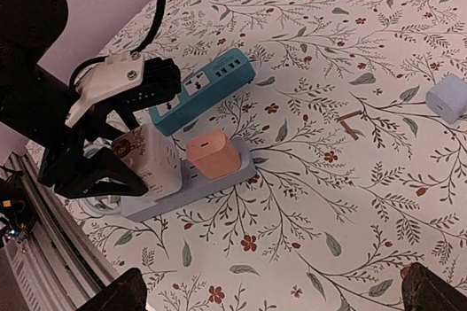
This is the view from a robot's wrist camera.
1. With only leftward moves allowed in the camera's view, which of the pale blue cube at (449,97) or the white plug at (150,160) should be moved to close the gap between them?
The pale blue cube
2. If the pale blue cube at (449,97) slides right in the image, does the sideways gap between it and the strip get smaller?
No
3. If you convert top-origin pixel y to y-up coordinates using y' = height - y, which has the larger y', the strip or the pale blue cube at (449,97)?
The pale blue cube
4. If objects were handed over in order from the top of the image to the bottom, which of the pale blue cube at (449,97) or the white plug at (150,160) would be handed over last?
The white plug
